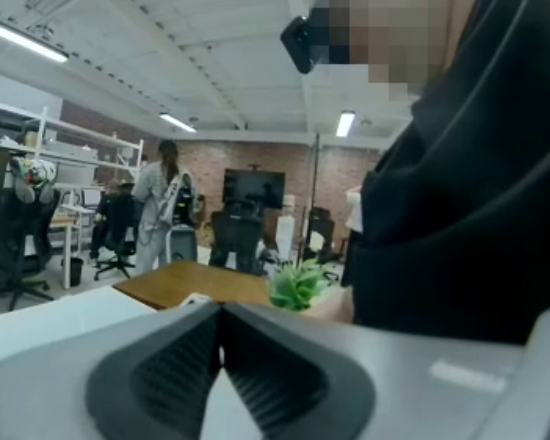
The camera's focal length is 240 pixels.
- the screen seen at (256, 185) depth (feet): 14.2
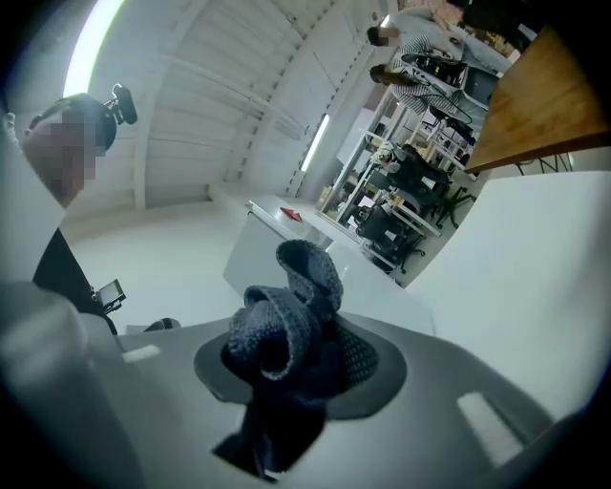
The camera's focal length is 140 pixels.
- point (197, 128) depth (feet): 3.6
